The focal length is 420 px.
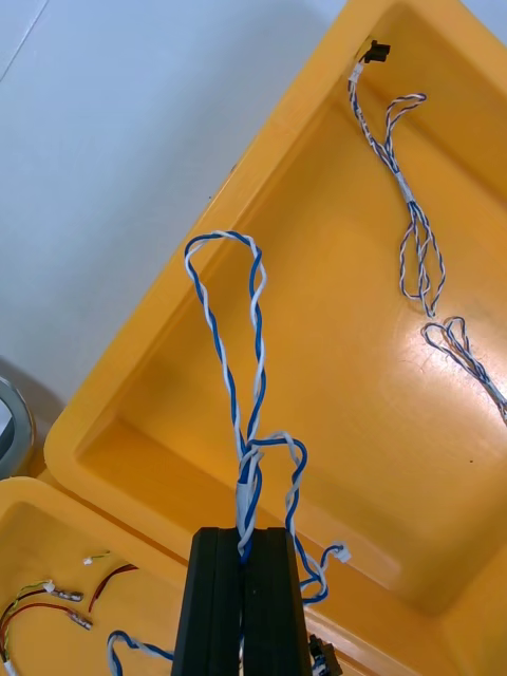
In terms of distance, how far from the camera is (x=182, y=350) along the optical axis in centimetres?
27.8

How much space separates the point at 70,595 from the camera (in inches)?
11.90

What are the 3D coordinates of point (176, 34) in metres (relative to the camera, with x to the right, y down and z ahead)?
(-0.040, -0.179, 0.243)

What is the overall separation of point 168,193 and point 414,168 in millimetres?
157

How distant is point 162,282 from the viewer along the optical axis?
8.08 inches

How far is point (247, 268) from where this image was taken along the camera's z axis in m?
0.271

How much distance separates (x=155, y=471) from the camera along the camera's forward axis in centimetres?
26.1

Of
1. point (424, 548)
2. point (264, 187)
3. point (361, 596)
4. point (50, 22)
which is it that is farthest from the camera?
point (424, 548)

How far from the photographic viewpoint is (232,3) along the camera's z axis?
9.51 inches

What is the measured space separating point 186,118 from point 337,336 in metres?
0.168

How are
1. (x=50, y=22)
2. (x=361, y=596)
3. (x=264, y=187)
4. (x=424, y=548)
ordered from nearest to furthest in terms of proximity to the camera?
(x=264, y=187) < (x=50, y=22) < (x=361, y=596) < (x=424, y=548)

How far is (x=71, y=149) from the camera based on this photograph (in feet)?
0.836

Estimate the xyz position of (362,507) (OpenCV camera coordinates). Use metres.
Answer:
(0.087, 0.125, 0.305)

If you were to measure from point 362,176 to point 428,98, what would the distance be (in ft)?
0.175

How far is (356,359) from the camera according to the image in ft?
0.932

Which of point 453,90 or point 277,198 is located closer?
point 453,90

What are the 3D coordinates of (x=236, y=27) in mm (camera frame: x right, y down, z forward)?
(-5, -183, 244)

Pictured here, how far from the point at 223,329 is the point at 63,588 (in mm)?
227

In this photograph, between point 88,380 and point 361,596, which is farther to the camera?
point 361,596

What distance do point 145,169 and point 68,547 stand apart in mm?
268

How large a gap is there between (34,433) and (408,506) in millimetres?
264

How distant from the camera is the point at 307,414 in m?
0.290

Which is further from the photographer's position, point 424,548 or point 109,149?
point 424,548
